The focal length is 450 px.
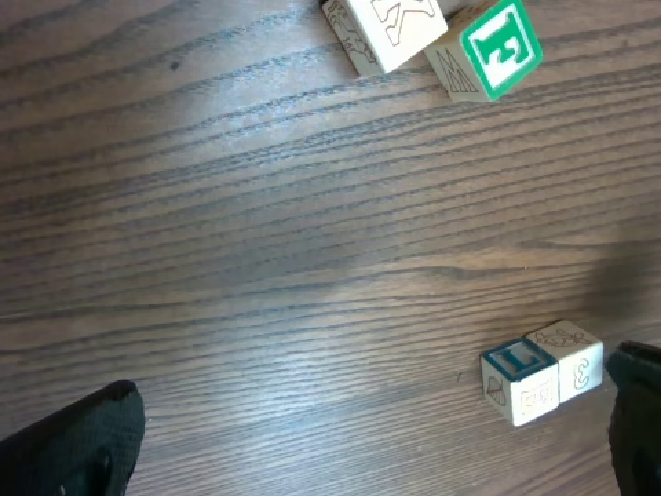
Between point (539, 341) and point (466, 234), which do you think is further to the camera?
point (539, 341)

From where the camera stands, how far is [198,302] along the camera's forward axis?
194 millimetres

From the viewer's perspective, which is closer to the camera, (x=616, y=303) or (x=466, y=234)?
(x=466, y=234)

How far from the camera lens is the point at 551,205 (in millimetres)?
231

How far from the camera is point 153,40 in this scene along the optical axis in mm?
162

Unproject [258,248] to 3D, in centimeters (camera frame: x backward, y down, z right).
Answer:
(-19.4, 0.0, -3.0)

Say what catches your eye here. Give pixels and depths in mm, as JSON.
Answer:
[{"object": "green-faced block", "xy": [488, 50], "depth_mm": 163}]

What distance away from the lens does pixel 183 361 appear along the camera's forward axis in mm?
200

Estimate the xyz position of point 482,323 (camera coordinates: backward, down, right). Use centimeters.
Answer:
(-24.2, 4.2, 8.5)

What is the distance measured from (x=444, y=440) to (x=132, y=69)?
0.24 m

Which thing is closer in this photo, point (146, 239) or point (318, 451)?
point (146, 239)

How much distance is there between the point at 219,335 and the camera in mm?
201

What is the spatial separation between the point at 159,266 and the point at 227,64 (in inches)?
3.27

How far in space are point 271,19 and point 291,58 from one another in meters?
0.01

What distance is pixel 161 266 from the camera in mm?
186

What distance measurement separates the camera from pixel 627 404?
0.08 metres

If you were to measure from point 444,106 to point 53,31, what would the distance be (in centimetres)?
14.8

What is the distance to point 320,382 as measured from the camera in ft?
0.73
